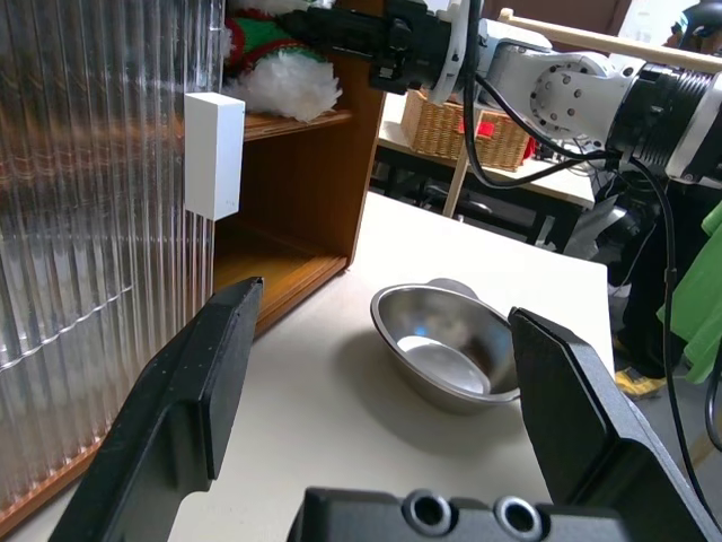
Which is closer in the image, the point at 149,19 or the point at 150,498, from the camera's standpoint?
the point at 150,498

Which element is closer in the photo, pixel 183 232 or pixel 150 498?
pixel 150 498

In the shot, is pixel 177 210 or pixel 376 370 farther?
pixel 376 370

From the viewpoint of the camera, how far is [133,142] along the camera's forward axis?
0.175m

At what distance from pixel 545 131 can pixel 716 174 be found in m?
0.108

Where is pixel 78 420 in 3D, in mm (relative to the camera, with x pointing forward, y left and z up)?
(205, 131, -69)

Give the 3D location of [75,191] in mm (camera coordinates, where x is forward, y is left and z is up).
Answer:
(160, 104, 30)

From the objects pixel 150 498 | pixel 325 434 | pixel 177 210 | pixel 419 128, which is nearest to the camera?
pixel 150 498

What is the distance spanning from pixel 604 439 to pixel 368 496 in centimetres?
3.8

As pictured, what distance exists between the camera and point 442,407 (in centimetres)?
31.8

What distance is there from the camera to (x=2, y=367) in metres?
0.161

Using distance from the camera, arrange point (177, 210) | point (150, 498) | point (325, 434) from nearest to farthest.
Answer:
point (150, 498) < point (177, 210) < point (325, 434)

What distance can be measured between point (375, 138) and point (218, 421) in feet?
1.093

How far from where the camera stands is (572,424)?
0.078 metres

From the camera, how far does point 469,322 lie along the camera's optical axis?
390mm

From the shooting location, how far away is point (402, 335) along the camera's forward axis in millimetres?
387

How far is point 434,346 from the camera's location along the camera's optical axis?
1.282ft

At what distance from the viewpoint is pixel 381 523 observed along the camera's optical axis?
57mm

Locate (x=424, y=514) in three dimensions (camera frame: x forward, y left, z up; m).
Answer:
(0.061, -0.009, -0.034)

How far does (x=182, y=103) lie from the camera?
0.620ft

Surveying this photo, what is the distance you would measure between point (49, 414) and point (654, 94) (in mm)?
368

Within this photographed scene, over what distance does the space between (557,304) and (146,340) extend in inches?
17.28

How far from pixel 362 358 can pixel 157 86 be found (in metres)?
0.249
